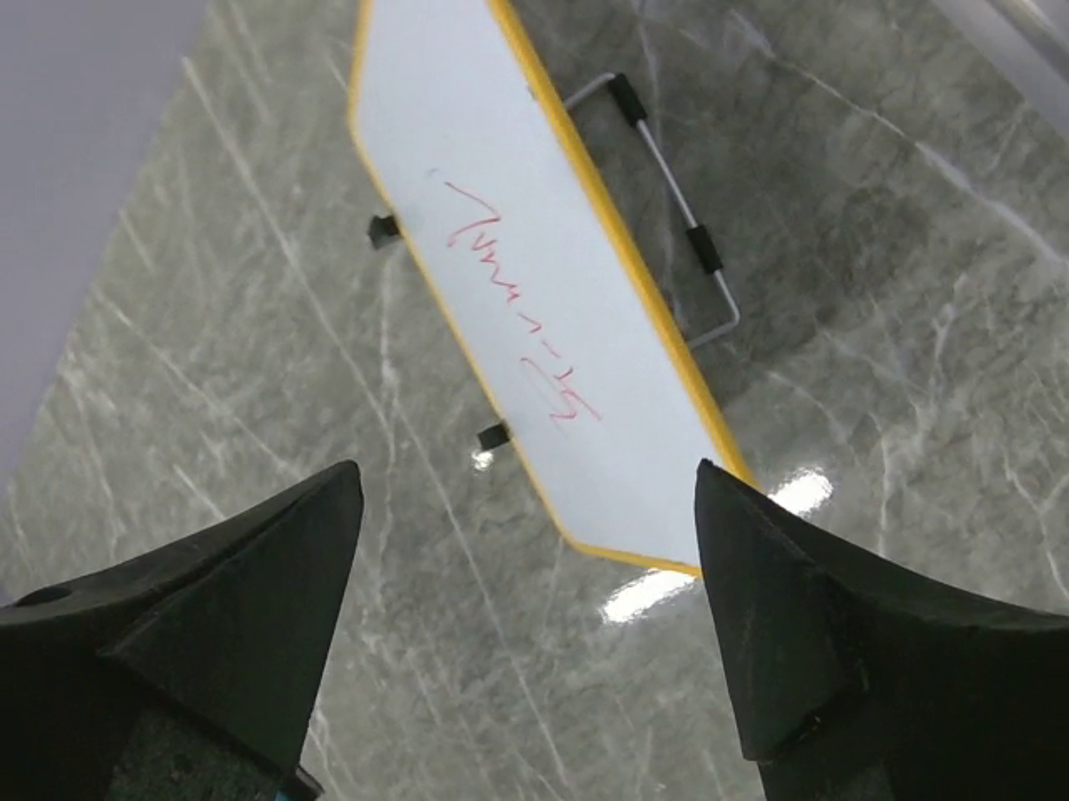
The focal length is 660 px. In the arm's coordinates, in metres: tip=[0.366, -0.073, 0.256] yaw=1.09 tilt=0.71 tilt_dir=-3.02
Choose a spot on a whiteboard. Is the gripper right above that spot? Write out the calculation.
Whiteboard: at (470, 146)
Going straight down, the gripper lands at: (657, 374)
Gap right in the picture ≈ -0.096 m
Gap up in the picture ≈ 0.081 m
Picture right, in the arm's axes = (cos(yaw), sin(yaw)) = (cos(1.09), sin(1.09)) = (0.462, 0.887)
Picture up, in the arm's axes = (-sin(yaw), cos(yaw)) = (-0.887, 0.462)
Move = gap right * picture right + gap up * picture up = -0.096 * (0.462, 0.887) + 0.081 * (-0.887, 0.462) = (-0.116, -0.048) m
Goal = tip + move = (0.366, -0.073) + (-0.116, -0.048) = (0.250, -0.121) m
Distance to move = sqrt((-0.116)^2 + (-0.048)^2) = 0.126 m
Lined up (within 0.02 m)? 0.126 >= 0.02, so no
